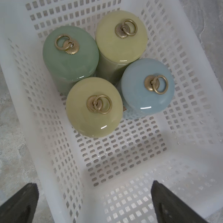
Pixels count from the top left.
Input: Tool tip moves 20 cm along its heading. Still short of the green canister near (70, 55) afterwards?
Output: No.
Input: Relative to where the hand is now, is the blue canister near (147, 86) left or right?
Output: right
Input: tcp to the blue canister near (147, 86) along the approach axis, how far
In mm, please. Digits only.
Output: 108
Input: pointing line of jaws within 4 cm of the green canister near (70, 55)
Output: No.
